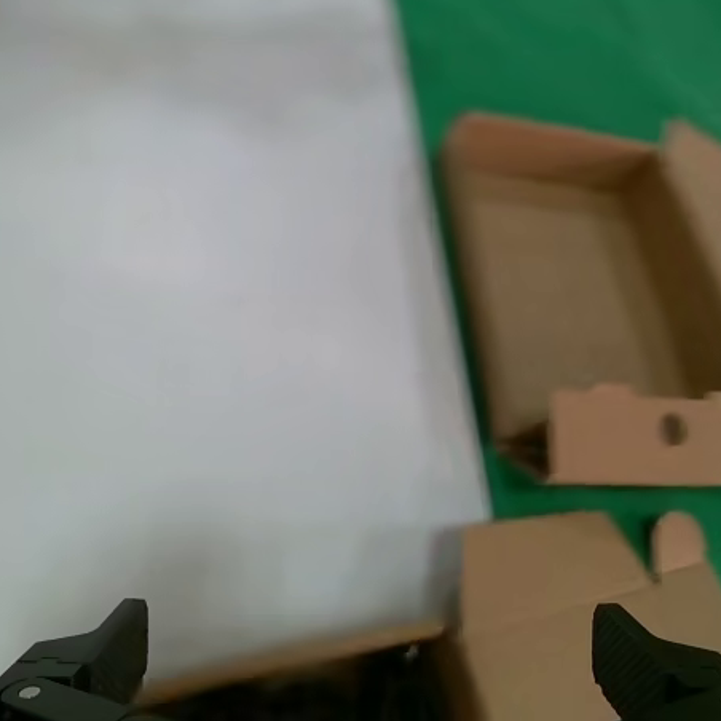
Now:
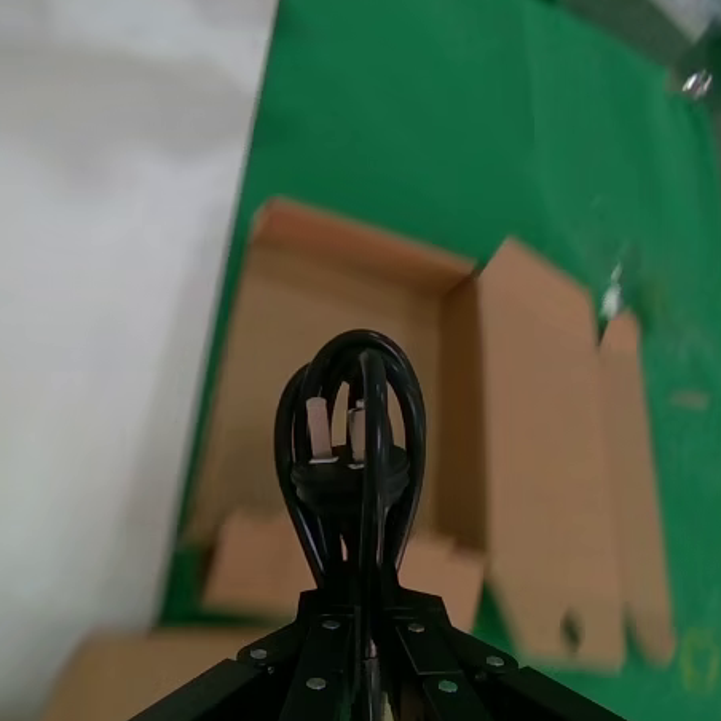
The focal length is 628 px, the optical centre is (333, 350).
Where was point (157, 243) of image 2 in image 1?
[365, 176]
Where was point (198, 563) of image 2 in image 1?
[508, 460]
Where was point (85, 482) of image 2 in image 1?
[386, 400]
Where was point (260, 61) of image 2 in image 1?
[388, 2]
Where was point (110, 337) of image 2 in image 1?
[358, 266]
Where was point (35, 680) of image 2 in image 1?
[410, 587]
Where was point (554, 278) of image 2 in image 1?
out of view
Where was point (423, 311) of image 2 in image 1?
[608, 205]
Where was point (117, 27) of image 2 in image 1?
out of view
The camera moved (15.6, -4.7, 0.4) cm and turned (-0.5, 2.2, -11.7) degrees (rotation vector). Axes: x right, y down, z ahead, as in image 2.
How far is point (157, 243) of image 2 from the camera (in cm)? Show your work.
Match in image 1: (365, 176)
Lens distortion: small
With the camera's turn undone = (365, 176) rotated by (0.5, -2.2, 11.7) degrees = (376, 178)
Parallax in x = 376 - 157 = 219 px
Pixels from centre = 376 - 333 = 43 px
Depth = (focal length * move right - pixels from centre * move ahead) / parallax = (628 * 15.6 - 43 * 0.4) / 219 = (9796.8 - 17.2) / 219 = 9779.6 / 219 = 44.7 cm
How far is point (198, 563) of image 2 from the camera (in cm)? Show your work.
Match in image 1: (508, 460)
Lens distortion: small
With the camera's turn undone = (508, 460) rotated by (0.5, -2.2, 11.7) degrees = (457, 484)
Parallax in x = 457 - 198 = 259 px
Pixels from centre = 457 - 333 = 124 px
Depth = (focal length * move right - pixels from centre * move ahead) / parallax = (628 * 15.6 - 124 * 0.4) / 259 = (9796.8 - 49.6) / 259 = 9747.2 / 259 = 37.6 cm
